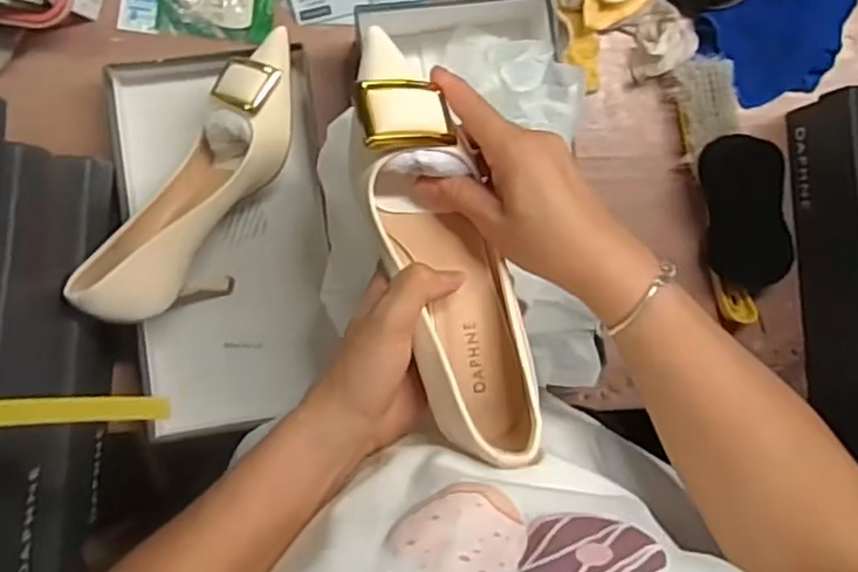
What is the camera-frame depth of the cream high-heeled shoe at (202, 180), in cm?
55.9
